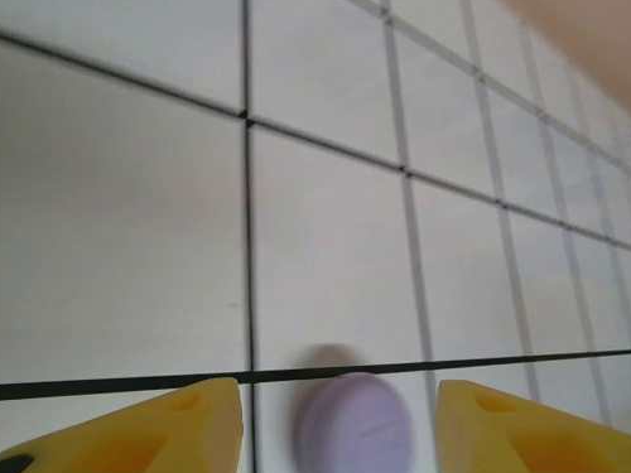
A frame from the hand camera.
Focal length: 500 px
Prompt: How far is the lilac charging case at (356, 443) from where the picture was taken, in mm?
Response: Maybe 176 millimetres.

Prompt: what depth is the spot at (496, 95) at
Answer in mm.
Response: Roughly 367 millimetres.

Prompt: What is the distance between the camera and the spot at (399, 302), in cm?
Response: 23.7 centimetres from the camera.

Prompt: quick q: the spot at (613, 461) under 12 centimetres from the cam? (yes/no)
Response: yes

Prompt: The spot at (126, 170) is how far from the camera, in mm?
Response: The spot at (126, 170) sits about 164 millimetres away.

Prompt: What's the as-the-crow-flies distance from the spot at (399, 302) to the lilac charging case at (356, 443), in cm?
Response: Roughly 7.8 centimetres in a straight line.

